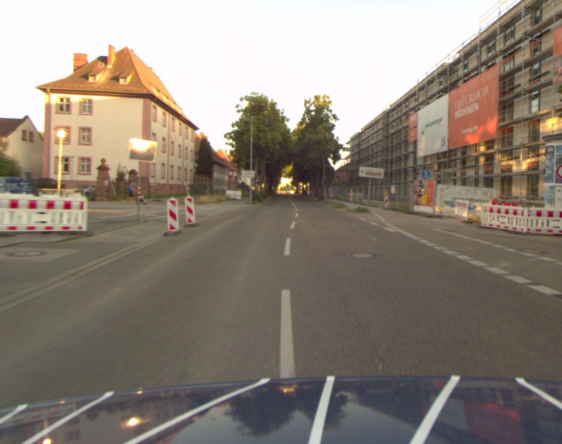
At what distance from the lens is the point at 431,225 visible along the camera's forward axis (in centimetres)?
1764

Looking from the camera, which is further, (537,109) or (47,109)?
(47,109)

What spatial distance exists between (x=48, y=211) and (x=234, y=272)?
696 cm

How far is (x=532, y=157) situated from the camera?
2392 cm

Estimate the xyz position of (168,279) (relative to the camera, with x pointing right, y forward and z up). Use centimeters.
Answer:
(-202, 739, -104)

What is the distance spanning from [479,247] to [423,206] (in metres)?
11.9

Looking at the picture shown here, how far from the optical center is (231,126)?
43767 mm

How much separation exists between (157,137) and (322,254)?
41.6 metres

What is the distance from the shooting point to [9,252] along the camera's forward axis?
31.8ft

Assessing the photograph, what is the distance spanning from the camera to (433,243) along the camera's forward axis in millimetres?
11235

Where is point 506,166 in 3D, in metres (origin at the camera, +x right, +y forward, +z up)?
(18.64, 27.71, 4.50)

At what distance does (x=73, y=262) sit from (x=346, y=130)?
53258 millimetres

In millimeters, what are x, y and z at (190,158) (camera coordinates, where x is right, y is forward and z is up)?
(-14091, 62338, 10539)

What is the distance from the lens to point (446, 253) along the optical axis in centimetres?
944

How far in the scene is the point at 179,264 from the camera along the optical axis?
8.78 meters

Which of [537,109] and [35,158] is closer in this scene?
[537,109]

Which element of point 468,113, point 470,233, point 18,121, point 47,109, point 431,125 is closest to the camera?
point 470,233

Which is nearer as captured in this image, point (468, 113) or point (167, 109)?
point (468, 113)

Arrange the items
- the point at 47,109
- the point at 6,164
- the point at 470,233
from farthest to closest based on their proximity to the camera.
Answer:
1. the point at 47,109
2. the point at 6,164
3. the point at 470,233

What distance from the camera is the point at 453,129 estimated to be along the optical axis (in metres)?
34.6

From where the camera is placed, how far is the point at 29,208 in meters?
11.4

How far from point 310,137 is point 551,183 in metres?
37.2

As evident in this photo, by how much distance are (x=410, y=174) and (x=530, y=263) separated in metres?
45.9
